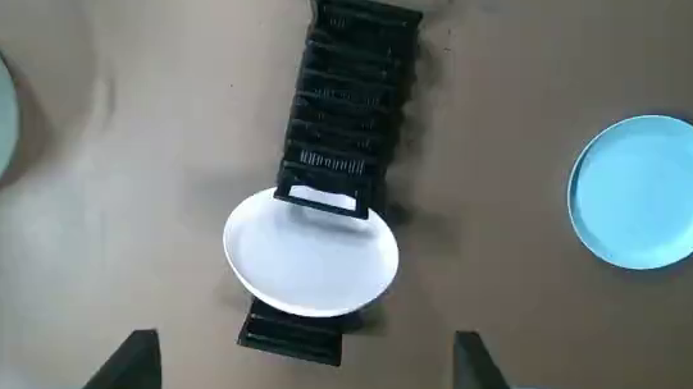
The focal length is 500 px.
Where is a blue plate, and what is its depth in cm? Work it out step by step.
Pixel: (647, 182)
Edge pixels: (648, 115), (648, 268)
Span in pixels = 268 - 115 = 153 px
True span ≈ 18.4 cm
Depth = focal length · true span / span in pixels = 500 · 18.4 / 153 = 60.1 cm
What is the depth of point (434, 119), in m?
0.592
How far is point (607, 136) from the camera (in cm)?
58.1
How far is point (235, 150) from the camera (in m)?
0.605
